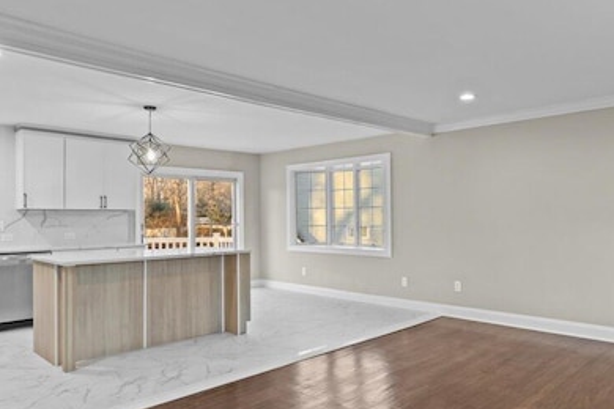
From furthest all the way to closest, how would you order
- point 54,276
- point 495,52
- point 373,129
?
1. point 373,129
2. point 54,276
3. point 495,52

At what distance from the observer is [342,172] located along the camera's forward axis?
301 inches

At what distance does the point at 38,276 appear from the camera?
188 inches

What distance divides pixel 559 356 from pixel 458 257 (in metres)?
1.93

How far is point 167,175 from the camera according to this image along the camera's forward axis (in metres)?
7.80

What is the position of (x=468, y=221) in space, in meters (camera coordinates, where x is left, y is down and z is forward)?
(-2.02, 0.21, 5.86)

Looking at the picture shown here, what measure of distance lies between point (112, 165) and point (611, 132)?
6.22 m

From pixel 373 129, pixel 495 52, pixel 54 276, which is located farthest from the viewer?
pixel 373 129

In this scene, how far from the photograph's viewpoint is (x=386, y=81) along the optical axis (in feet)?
14.1

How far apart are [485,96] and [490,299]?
2418 mm

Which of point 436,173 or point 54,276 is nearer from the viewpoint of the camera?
point 54,276

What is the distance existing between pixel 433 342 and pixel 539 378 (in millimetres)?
1228

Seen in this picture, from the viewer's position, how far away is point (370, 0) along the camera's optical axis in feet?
8.86

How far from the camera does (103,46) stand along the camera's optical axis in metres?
3.44

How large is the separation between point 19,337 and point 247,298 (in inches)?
100

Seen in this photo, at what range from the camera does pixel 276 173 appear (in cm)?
863

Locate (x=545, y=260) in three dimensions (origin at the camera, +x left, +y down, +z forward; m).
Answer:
(-2.65, 0.62, 5.14)

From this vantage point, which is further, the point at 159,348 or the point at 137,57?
the point at 159,348

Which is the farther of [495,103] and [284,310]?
[284,310]

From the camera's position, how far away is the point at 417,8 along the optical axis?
9.12ft

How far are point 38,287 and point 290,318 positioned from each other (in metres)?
2.75

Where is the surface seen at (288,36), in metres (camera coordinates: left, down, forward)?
(0.11, -1.12, 3.27)

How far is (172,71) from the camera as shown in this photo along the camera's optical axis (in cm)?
384
